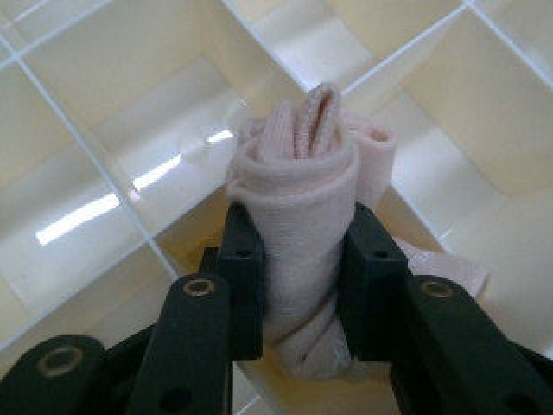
I want to know how far the spot at (393, 120) is from the camera.
15.5 cm
What's the camera depth reading for the spot at (546, 38)?
15.7 cm
how far between the spot at (135, 192) and the spot at (85, 277)
3.5 cm
Work out how far the spot at (263, 23) is from the spot at (417, 132).
7.9 cm
For this image, determine the depth of the spot at (85, 277).
13.2 cm
Depth reading at the spot at (508, 146)?
13.3 cm
